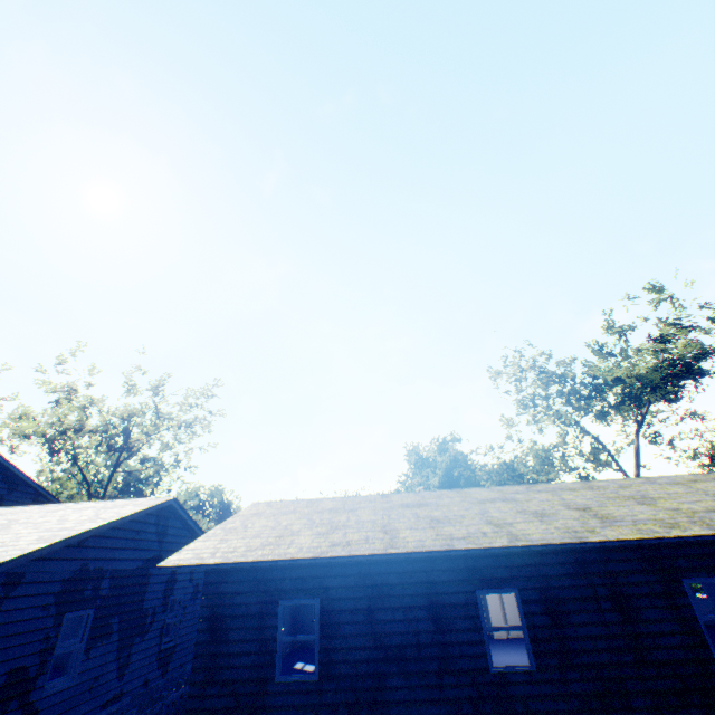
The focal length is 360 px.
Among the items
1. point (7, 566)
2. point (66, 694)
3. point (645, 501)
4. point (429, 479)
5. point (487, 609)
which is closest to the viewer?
point (7, 566)

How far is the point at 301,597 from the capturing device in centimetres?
921

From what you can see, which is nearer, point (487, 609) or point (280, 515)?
point (280, 515)

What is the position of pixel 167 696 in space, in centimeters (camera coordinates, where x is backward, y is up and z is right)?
(-1050, -996, -559)

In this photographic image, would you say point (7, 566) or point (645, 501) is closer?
point (7, 566)

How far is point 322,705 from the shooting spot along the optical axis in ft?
26.8

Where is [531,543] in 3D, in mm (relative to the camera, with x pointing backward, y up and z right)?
(-8266, -4301, 4017)

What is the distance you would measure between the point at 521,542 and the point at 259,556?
6247mm

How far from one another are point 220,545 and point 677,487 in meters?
15.1

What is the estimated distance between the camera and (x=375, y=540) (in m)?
9.30

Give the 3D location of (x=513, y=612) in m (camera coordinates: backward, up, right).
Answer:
(-16.70, -11.93, 7.28)

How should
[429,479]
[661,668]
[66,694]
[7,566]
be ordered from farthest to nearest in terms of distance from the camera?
[429,479]
[66,694]
[661,668]
[7,566]

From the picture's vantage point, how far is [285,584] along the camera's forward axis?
9.38m

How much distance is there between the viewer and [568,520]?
978 cm

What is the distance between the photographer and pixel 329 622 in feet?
29.2

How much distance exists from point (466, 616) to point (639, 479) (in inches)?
400

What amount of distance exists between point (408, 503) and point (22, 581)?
1067 cm

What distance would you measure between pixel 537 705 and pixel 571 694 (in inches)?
31.3

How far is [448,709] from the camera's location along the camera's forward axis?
26.1 feet

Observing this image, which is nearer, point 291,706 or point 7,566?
point 7,566

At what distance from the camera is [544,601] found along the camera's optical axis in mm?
8781

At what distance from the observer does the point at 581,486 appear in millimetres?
13719

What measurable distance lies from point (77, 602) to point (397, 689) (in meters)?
8.48
